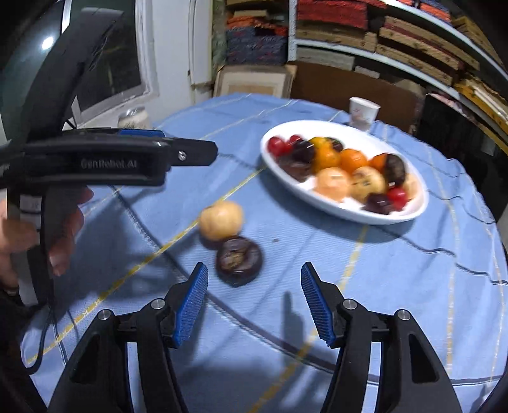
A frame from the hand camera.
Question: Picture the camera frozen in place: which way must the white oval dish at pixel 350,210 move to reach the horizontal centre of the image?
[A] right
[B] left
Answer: B

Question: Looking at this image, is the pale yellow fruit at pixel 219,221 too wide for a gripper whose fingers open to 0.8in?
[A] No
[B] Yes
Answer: B

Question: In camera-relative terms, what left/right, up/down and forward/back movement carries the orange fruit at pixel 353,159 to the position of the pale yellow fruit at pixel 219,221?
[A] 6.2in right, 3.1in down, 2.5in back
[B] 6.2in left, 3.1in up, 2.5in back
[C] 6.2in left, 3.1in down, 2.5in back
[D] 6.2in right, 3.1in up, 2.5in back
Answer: C

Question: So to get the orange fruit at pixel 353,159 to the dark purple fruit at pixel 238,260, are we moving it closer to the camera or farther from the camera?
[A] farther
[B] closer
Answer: B

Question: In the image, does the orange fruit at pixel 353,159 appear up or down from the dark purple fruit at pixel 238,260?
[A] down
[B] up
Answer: B

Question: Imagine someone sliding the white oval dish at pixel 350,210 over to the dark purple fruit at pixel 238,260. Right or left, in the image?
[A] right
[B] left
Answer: B

